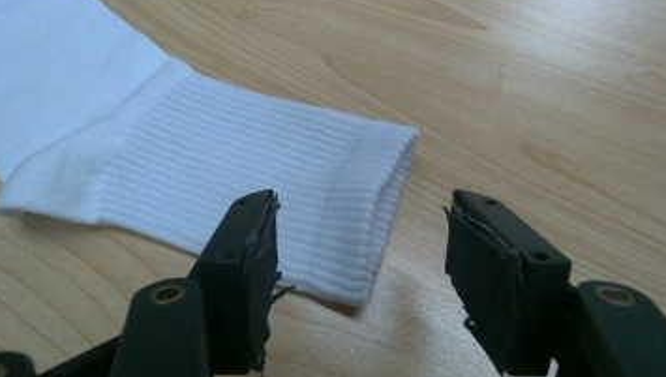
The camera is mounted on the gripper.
What's farther from the viewpoint: point (576, 267) or point (665, 68)? Point (665, 68) is further.
What's farther from the viewpoint: point (10, 115) or point (368, 321)? Point (10, 115) is further.
From this vantage point, how far off is point (291, 90)? It's roughly 17.5 centimeters from the lens.
How far away from the viewer does point (145, 167) sit? I'd estimate 15.9 centimeters.
Give me the range from the camera to point (575, 150). 16.2 centimeters or so.
